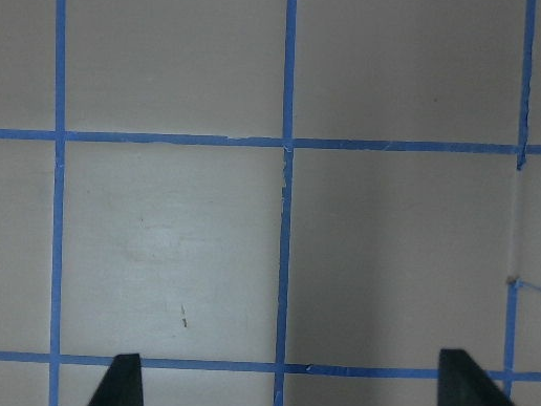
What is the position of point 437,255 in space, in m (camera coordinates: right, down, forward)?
(0.175, 0.055, 0.521)

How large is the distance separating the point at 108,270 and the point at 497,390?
452 millimetres

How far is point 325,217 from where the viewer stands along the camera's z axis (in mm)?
515

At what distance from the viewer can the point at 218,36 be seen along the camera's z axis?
1.634 feet

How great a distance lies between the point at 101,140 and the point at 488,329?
45.5cm

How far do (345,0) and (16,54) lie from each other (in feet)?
1.140

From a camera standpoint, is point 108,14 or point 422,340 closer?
point 108,14

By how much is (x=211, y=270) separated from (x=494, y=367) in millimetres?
318

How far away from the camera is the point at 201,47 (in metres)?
0.498

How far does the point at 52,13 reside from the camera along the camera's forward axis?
1.612 feet

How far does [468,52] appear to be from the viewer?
506 millimetres

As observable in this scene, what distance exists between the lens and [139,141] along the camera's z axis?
504mm

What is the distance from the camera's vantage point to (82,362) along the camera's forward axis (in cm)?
52.0

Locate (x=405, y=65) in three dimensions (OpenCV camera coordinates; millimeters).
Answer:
(139, -142, 505)

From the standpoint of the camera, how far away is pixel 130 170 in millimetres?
506

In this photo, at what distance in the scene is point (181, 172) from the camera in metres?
0.508

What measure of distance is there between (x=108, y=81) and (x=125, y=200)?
126 millimetres

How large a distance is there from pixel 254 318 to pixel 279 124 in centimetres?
20.7

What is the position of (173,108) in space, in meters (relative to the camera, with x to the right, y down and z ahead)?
(-0.102, -0.099, 0.502)

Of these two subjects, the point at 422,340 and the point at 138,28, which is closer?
the point at 138,28
